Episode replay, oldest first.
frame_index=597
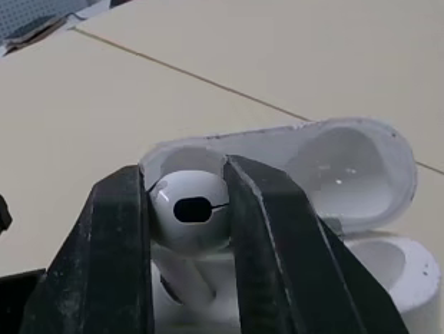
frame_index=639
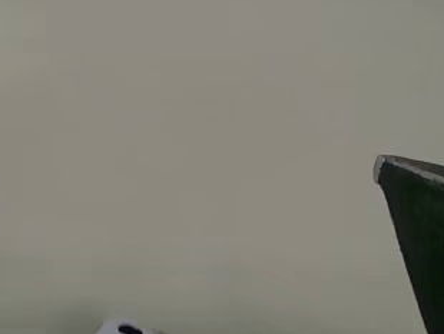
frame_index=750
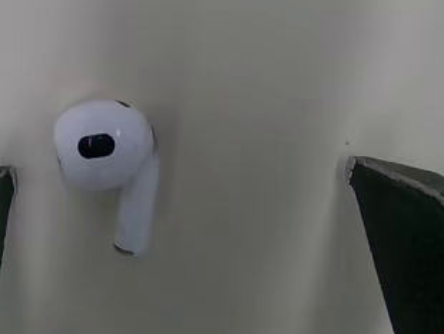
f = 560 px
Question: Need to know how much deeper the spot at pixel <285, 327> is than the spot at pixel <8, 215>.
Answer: 22 millimeters

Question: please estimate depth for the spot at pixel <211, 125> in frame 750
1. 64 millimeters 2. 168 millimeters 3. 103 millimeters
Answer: 3

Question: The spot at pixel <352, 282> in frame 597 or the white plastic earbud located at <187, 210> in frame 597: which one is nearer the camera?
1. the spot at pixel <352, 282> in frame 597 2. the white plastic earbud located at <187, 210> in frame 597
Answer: 1

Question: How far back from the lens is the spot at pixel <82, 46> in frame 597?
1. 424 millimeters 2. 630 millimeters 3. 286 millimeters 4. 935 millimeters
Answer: 2

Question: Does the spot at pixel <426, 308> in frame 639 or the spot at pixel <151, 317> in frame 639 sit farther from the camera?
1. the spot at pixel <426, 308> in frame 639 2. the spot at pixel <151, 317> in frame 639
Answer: 2

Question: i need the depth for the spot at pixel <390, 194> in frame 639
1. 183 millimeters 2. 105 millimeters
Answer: 2

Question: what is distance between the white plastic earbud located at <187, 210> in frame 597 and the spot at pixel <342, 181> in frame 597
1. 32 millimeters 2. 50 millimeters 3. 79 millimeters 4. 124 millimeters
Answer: 1

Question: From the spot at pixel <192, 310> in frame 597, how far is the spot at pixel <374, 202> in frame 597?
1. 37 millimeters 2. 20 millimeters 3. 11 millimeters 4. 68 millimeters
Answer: 1

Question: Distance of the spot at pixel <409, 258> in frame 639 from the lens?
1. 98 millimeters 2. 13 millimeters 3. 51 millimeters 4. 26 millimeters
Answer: 1

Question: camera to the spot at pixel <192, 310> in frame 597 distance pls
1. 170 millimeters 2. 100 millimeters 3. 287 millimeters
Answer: 2

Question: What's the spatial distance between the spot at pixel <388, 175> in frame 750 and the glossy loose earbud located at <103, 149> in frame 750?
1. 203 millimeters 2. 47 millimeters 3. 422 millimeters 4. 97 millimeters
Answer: 2

